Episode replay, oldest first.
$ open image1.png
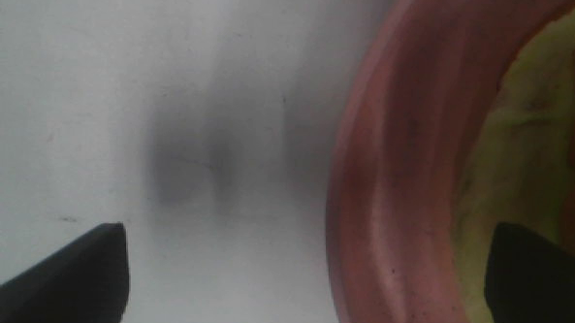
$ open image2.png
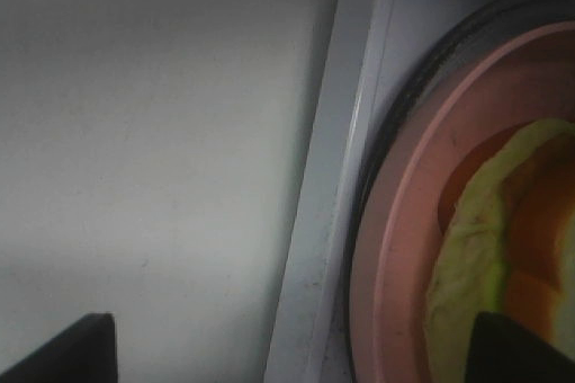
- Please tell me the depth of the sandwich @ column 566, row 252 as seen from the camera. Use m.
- 0.207 m
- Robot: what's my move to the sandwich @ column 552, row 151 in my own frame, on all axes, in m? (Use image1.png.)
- 0.063 m right, 0.022 m up, 0.014 m forward
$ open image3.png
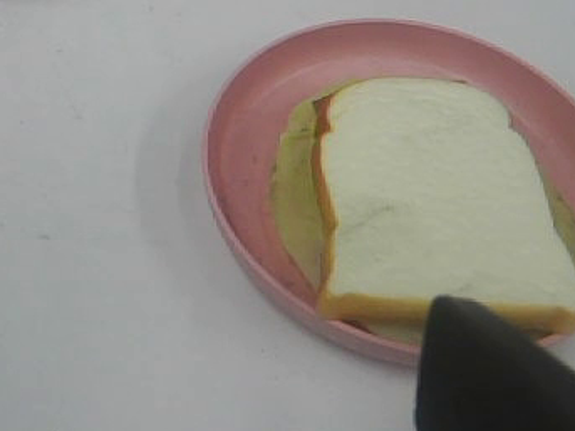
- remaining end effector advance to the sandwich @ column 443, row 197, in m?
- 0.242 m
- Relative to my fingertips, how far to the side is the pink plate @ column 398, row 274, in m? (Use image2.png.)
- 0.043 m right
